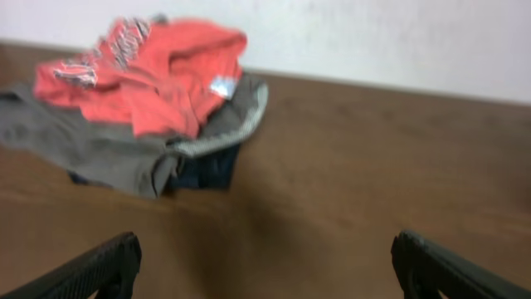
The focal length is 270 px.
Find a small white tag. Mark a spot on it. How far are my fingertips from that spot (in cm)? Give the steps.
Where the fingertips would meet: at (264, 245), depth ≈ 9.5 cm
Small white tag: at (224, 84), depth ≈ 36.8 cm
Forward = object depth - fingertip depth = 36.8 - 9.5 = 27.3 cm
Right of the fingertips ≈ -5.8 cm
Down from the fingertips ≈ -12.3 cm
Total distance = √(forward² + right² + down²) = √(27.3² + (-5.8)² + (-12.3)²) = 30.5 cm
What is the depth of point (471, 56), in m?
0.551
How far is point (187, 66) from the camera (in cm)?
36.6
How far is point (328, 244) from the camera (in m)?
0.353
